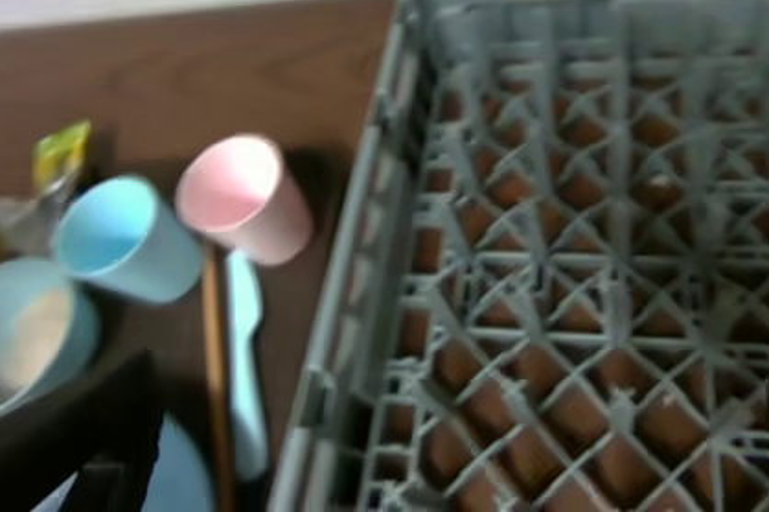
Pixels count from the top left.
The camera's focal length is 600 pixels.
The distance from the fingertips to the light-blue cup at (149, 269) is 40.0 cm.
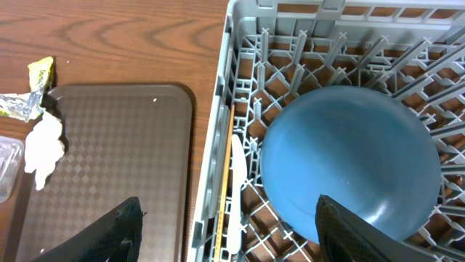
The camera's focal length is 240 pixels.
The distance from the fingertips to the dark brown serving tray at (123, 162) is 36.0 cm.
